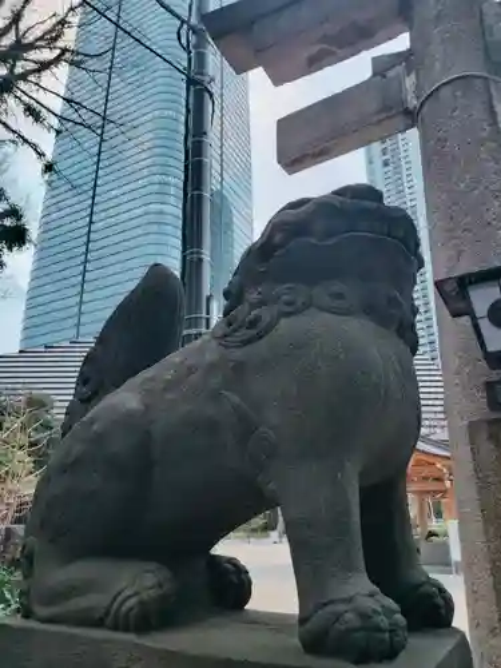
pixel (352, 559) camera range:
5.4 feet
camera-to-pixel (470, 527) distance:
8.1 feet
depth reading for the stone guardian lion:
5.8 feet
depth to pixel (397, 572):
6.0 feet
pixel (470, 361) camera distance:
8.6 feet
range the stone guardian lion seen at (259, 450) to pixel (470, 527):
3.2 feet
